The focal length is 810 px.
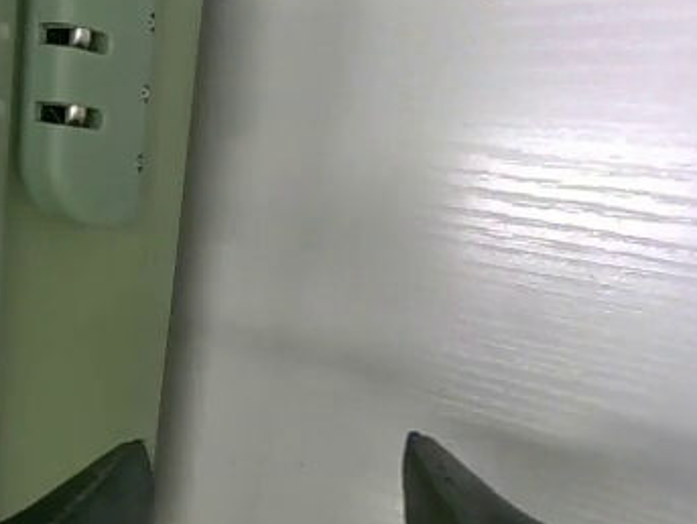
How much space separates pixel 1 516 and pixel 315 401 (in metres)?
0.095

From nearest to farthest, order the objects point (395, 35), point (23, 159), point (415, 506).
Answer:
point (415, 506)
point (23, 159)
point (395, 35)

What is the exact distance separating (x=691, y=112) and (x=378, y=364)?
0.338 ft

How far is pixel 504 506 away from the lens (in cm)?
10.6

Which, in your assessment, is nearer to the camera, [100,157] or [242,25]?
[100,157]

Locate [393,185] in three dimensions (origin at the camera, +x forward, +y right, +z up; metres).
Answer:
(0.233, 0.012, 0.021)

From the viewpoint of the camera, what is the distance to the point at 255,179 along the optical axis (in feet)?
0.839

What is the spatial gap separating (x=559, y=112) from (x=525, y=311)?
0.169 ft

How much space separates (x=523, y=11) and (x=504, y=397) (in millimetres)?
101

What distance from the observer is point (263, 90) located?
0.835ft

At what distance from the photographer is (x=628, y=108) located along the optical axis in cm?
20.5

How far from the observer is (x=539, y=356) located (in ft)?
0.694

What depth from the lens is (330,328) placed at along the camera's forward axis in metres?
0.242

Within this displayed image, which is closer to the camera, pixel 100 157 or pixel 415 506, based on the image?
pixel 415 506

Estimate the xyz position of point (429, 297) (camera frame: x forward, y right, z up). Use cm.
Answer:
(22.7, 2.3, -1.0)

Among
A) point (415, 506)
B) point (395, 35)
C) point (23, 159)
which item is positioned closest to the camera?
point (415, 506)

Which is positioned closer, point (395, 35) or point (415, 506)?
point (415, 506)

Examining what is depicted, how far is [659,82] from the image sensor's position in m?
0.202

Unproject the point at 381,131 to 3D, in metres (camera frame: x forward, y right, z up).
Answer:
(0.236, 0.009, 0.037)

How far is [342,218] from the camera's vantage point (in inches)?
9.48

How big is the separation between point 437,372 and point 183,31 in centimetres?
11.8

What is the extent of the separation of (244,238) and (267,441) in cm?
6.5

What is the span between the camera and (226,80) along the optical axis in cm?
26.2
